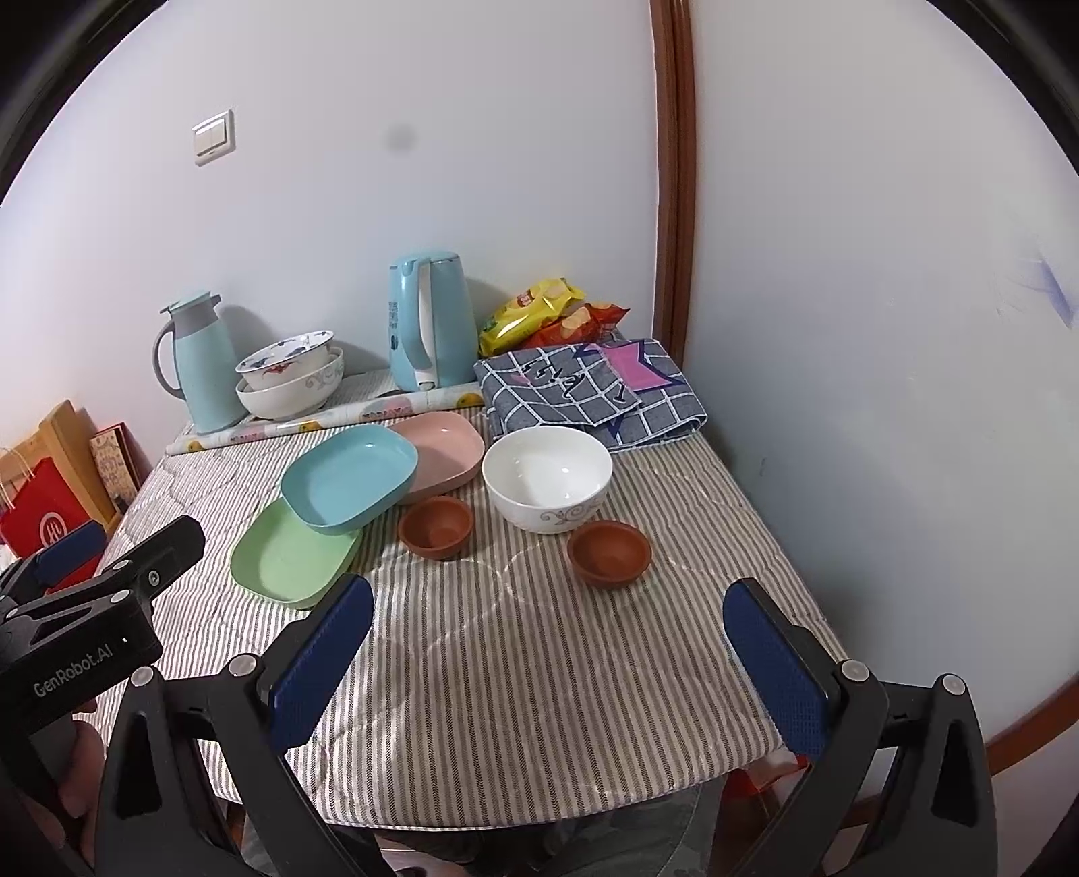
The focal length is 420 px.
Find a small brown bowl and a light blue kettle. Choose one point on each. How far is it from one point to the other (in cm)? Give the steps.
Small brown bowl: pixel (608, 552), depth ≈ 36.4 cm
Light blue kettle: pixel (432, 321), depth ≈ 54.2 cm
Offset across the image ≈ 35.0 cm
Depth offset = 54.2 - 36.4 = 17.8 cm
Straight-line distance = sqrt(offset across the image^2 + depth offset^2) = sqrt(35.0^2 + 17.8^2) = 39.3 cm
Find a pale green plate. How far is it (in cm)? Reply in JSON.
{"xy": [282, 561], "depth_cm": 35.9}
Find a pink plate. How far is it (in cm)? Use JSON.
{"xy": [451, 448], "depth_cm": 50.2}
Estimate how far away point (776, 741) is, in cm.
22.0
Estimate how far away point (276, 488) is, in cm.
45.2
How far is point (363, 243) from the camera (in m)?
0.58
